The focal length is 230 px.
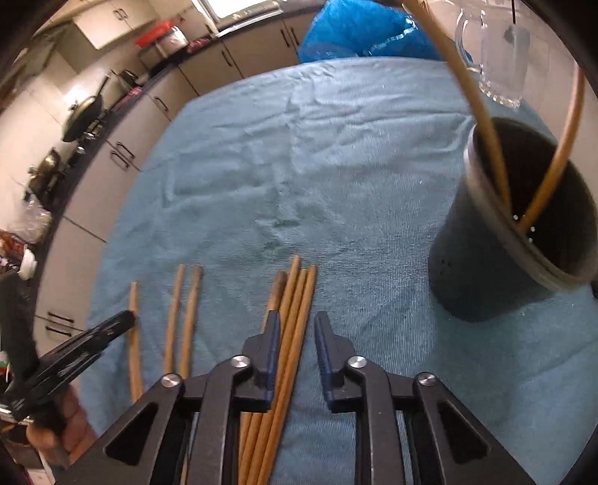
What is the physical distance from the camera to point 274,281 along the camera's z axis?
170mm

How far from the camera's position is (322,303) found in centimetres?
15.4

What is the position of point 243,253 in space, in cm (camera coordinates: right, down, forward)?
(-4.3, -0.5, 18.9)

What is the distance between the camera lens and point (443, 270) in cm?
11.1

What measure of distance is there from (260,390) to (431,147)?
0.23 metres

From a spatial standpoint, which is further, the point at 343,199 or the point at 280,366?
the point at 343,199

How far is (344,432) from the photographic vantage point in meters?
0.12

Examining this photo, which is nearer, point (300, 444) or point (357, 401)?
point (357, 401)

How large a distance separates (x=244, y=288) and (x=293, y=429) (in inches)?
4.45

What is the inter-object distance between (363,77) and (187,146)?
295mm

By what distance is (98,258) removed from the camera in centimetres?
69.3

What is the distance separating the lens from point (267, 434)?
0.12m

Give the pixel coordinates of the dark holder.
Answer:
[497, 238]

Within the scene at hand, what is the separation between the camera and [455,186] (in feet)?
0.51

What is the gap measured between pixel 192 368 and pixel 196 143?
30.8 cm

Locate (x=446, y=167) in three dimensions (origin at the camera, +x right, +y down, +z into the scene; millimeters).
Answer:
(137, -82, 163)

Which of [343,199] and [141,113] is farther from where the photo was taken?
[141,113]

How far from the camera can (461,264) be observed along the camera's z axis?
0.09 m

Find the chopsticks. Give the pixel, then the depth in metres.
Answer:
(295, 320), 0.153 metres
